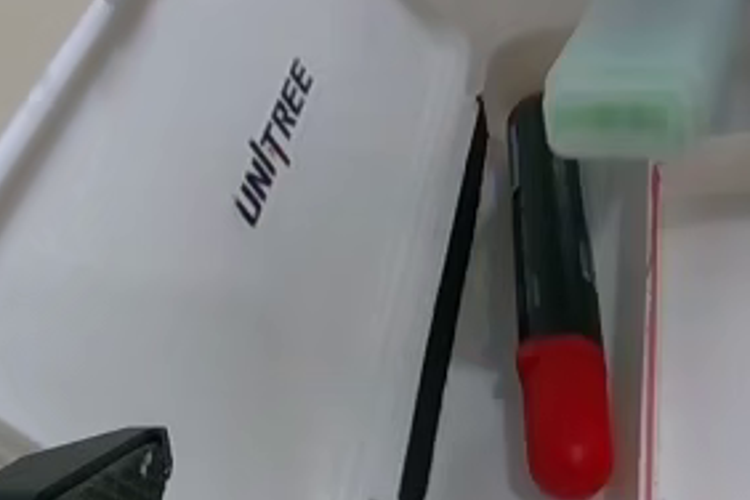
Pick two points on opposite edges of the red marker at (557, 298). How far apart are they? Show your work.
Physical size ~ 1.8 cm
Edge pixels: (516, 303), (595, 295)
Apparent size = sqrt((595 - 516)**2 + (303 - 295)**2) = 79 px
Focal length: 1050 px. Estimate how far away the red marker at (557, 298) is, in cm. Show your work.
Distance from the camera = focal length * physical size / apparent size = 1050 * 1.8 / 79 = 23.9 cm
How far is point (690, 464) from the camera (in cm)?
21.1
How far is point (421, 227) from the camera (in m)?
0.263
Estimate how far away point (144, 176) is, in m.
0.191
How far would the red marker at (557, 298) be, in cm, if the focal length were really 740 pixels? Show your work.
Distance from the camera = focal length * physical size / apparent size = 740 * 1.8 / 79 = 16.9 cm
